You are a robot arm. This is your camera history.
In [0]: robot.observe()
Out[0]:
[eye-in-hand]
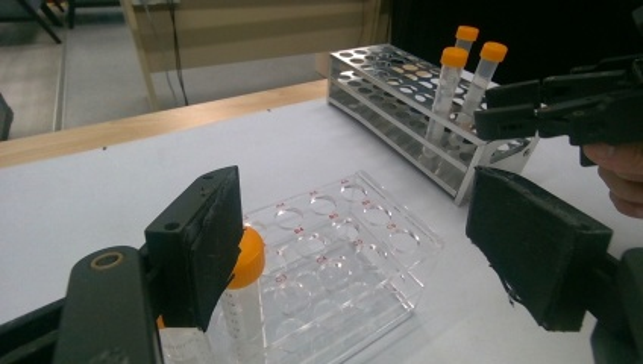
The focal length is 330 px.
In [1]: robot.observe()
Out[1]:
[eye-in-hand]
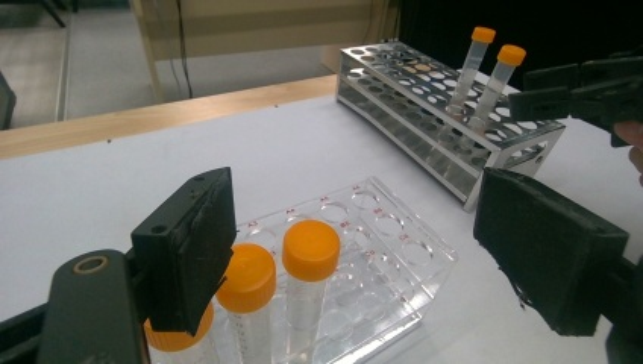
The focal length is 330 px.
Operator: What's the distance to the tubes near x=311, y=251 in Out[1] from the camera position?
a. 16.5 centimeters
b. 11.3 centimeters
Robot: b
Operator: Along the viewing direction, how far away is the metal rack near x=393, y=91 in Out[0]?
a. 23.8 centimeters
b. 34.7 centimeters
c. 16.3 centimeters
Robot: b
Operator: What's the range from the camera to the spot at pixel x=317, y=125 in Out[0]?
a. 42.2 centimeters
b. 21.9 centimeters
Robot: a
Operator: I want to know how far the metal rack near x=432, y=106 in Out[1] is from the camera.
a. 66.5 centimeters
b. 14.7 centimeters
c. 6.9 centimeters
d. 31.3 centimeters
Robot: d
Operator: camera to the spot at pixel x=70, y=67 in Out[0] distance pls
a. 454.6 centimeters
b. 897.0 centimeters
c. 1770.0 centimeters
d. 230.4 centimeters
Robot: d
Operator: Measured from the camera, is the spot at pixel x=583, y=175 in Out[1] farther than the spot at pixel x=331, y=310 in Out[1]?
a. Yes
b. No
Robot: a
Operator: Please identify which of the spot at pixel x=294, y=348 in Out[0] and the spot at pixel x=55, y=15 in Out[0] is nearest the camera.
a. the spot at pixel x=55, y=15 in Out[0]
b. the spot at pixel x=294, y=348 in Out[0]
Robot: b
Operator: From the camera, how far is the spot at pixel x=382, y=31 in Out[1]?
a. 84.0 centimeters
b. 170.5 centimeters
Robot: b
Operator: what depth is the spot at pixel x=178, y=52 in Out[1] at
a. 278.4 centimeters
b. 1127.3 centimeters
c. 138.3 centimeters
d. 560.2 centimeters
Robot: c
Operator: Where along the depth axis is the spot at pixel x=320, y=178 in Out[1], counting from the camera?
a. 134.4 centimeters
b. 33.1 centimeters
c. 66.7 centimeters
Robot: b
